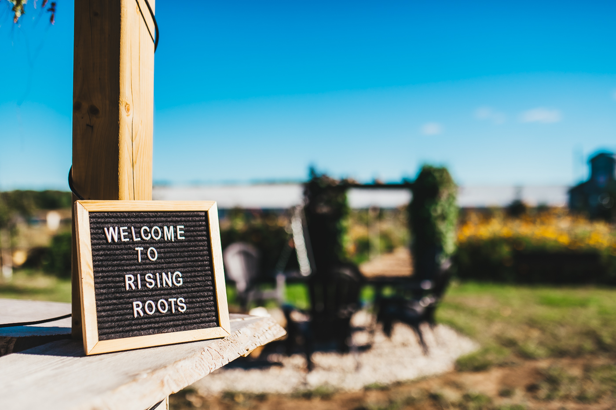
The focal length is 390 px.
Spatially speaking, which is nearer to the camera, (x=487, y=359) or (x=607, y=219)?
(x=487, y=359)

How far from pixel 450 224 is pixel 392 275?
7.29 feet

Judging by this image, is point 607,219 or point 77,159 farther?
point 607,219

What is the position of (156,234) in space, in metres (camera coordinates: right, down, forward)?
(-0.39, 0.08, 1.02)

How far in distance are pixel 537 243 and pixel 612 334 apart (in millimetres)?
4336

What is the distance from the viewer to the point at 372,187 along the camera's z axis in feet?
20.7

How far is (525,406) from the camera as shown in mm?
3096

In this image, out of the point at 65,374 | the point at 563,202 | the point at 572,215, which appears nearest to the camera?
the point at 65,374

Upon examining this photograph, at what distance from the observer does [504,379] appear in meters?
3.65

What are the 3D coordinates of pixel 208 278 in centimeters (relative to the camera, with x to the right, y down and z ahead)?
(-27, 20, 105)

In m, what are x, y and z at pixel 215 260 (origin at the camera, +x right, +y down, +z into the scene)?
(-0.25, 0.15, 1.07)

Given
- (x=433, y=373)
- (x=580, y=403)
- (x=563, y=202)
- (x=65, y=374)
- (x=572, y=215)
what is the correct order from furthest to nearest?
(x=563, y=202) > (x=572, y=215) > (x=433, y=373) > (x=580, y=403) > (x=65, y=374)

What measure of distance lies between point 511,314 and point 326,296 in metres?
3.48

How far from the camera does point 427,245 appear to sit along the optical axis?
7.87m

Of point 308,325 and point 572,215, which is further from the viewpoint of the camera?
point 572,215

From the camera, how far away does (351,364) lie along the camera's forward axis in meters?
4.08

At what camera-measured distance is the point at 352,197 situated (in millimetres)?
9719

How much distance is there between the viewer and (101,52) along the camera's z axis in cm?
102

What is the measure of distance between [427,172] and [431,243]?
1436 mm

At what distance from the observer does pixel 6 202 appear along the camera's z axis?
421 inches

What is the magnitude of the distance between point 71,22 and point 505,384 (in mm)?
4065

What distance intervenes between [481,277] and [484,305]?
2634 millimetres

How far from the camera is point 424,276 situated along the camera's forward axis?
7.78 meters
